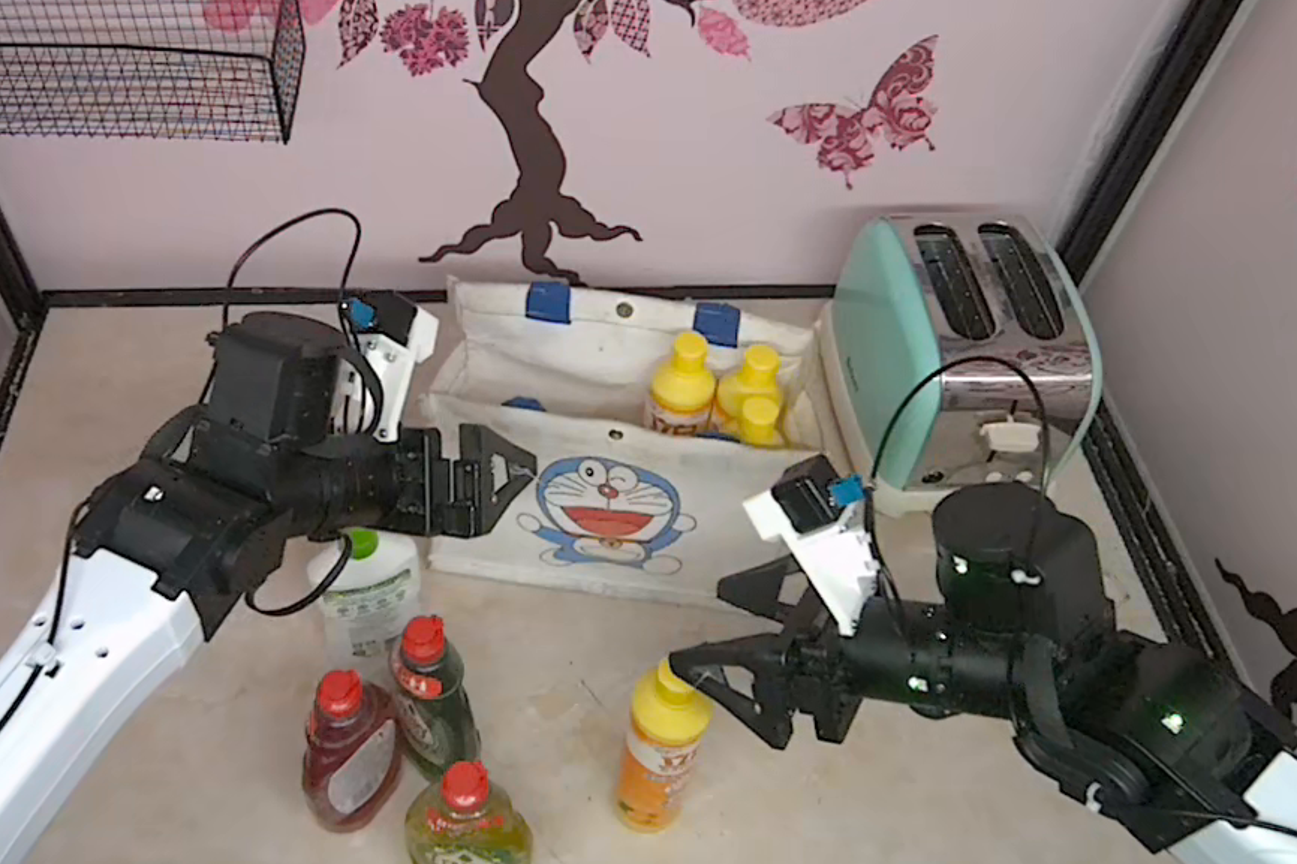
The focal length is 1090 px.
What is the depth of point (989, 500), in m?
0.544
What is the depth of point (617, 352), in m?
0.938
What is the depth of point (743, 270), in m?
1.271
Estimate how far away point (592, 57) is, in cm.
107.2
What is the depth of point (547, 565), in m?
0.986
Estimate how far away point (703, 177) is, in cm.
118.8
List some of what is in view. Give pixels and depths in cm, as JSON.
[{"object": "dark green soap bottle", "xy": [433, 707], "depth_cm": 78.2}, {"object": "yellow-green soap bottle red cap", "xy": [471, 842], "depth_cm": 72.7}, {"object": "black wire basket", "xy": [147, 51], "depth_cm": 81.5}, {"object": "dark red soap bottle", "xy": [354, 750], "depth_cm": 77.3}]
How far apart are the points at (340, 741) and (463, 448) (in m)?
0.242
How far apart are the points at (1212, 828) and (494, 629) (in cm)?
59.7
